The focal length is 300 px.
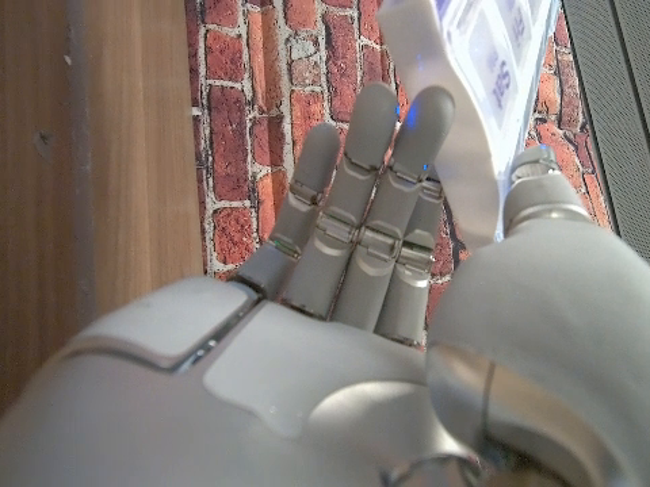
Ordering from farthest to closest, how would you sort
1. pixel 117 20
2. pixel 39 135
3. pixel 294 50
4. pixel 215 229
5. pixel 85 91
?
pixel 294 50, pixel 215 229, pixel 117 20, pixel 85 91, pixel 39 135

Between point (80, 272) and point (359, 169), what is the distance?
0.677 ft

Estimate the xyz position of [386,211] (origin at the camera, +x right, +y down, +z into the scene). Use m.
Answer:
(0.023, -0.011, 0.109)

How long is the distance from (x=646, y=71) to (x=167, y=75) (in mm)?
1565

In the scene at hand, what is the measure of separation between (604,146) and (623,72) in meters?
0.26

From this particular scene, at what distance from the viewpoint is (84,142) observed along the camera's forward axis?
24.5cm

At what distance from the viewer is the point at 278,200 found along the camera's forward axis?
0.53 metres

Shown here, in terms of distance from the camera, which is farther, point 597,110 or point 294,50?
point 597,110

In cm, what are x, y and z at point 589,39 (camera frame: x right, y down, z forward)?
(113.5, -81.1, 115.3)

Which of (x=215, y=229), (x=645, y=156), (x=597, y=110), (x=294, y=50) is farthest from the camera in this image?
(x=597, y=110)

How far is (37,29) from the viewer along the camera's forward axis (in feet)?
0.71

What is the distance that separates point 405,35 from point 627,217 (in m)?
1.57

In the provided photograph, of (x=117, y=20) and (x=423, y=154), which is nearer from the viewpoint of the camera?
(x=423, y=154)

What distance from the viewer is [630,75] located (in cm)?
102.4

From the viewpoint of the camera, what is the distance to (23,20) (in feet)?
0.68

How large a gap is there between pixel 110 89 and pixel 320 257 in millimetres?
282

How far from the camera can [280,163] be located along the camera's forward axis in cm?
53.7

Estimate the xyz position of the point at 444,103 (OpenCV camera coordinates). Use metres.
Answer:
(0.039, -0.042, 0.093)

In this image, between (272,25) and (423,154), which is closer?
(423,154)

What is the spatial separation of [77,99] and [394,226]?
0.830 feet

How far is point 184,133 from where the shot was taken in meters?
0.48

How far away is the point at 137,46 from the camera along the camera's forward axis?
1.163 feet

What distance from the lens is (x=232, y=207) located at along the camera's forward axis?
1.695ft
